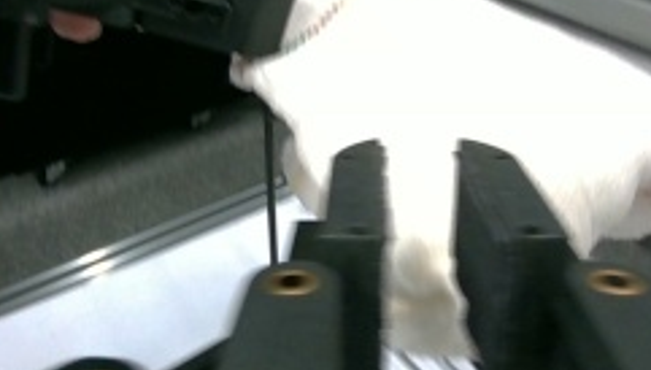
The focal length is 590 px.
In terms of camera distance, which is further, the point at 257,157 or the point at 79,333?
the point at 257,157

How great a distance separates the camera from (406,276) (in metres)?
0.110

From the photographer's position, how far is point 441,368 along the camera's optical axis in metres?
0.389

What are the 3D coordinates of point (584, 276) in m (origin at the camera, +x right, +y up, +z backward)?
(0.031, -0.011, -0.069)

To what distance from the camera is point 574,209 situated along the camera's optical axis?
10.6cm

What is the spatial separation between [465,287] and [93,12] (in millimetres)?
112

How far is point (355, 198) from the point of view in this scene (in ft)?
0.279

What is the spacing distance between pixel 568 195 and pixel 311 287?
6.0 centimetres

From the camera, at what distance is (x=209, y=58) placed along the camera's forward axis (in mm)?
1566

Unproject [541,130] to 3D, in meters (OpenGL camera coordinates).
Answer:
(0.046, 0.011, -0.120)

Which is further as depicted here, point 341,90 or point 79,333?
point 79,333

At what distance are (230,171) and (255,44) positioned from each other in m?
1.451

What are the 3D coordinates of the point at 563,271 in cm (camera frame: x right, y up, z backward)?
(3.0, -1.1, -7.2)

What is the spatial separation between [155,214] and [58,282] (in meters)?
1.032

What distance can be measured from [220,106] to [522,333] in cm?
165.3

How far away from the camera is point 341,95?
158 mm

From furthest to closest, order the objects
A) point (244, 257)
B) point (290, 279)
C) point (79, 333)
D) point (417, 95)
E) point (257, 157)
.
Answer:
point (257, 157) > point (244, 257) > point (79, 333) > point (417, 95) > point (290, 279)

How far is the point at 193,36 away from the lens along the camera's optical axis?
6.34 inches

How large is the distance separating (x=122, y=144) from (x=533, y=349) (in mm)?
1709

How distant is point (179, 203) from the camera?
4.926 ft

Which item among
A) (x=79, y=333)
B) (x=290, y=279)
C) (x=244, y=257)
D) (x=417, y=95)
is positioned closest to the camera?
(x=290, y=279)

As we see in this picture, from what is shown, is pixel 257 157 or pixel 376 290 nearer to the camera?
pixel 376 290

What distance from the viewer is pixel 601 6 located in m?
1.316
